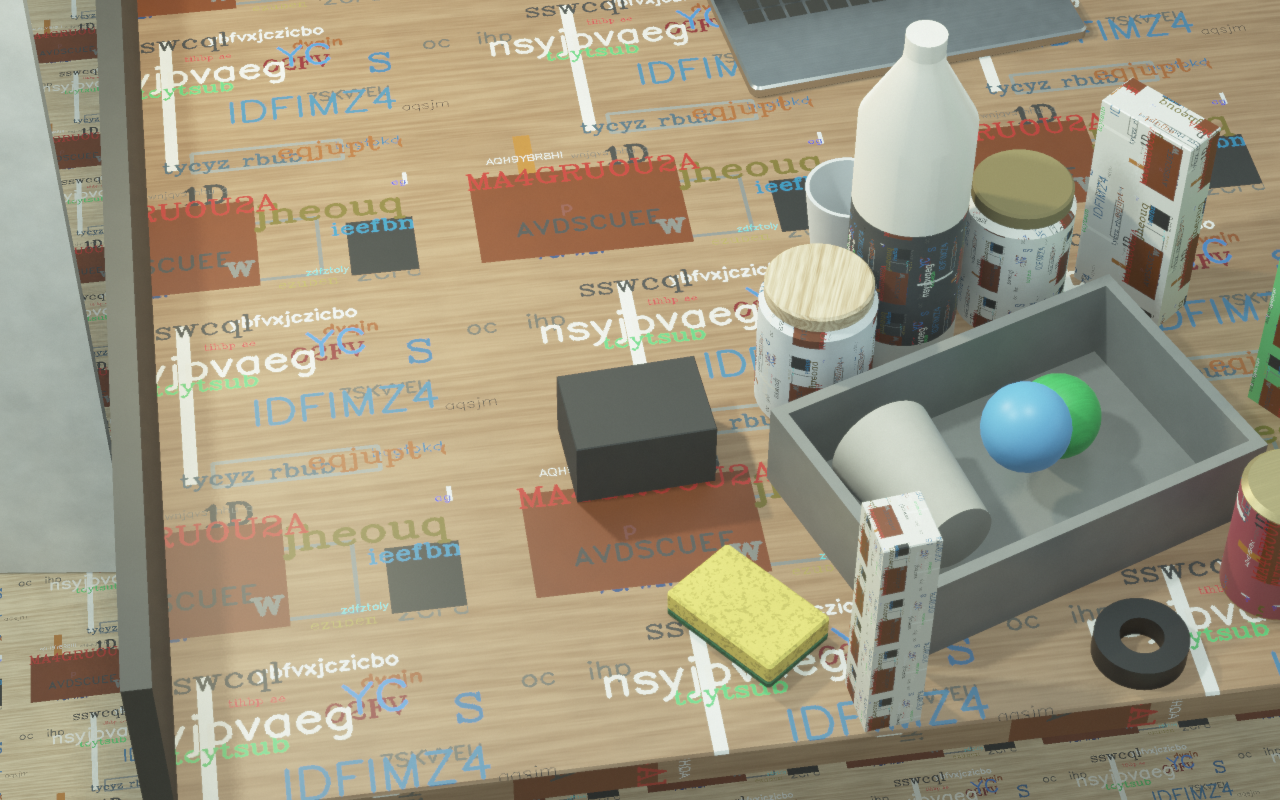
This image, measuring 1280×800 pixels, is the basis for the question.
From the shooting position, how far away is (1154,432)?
2189 millimetres

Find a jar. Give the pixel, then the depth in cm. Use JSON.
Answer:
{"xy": [813, 323], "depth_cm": 210.2}

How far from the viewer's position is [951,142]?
2.06 m

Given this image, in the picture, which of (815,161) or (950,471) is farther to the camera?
(815,161)

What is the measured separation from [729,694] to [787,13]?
2.419 ft

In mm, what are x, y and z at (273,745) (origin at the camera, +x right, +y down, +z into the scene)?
(-253, 239, 1988)

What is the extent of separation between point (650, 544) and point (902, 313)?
0.26 metres

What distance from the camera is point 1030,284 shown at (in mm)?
2211

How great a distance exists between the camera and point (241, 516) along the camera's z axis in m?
2.13

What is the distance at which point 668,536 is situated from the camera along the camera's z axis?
6.953 ft

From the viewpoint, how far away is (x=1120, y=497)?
204.8 centimetres

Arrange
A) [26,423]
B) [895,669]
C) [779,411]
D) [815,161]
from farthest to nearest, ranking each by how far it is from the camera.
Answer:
[26,423] → [815,161] → [779,411] → [895,669]

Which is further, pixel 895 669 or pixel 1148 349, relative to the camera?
pixel 1148 349

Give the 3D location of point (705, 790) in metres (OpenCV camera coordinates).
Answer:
(0.066, 0.391, 2.883)

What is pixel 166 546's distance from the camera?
2110mm

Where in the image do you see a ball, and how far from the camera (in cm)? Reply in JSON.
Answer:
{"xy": [1026, 427], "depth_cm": 206.7}

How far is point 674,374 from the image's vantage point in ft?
7.06

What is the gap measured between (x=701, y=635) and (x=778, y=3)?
70.2 centimetres

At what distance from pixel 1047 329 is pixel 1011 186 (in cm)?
11.2
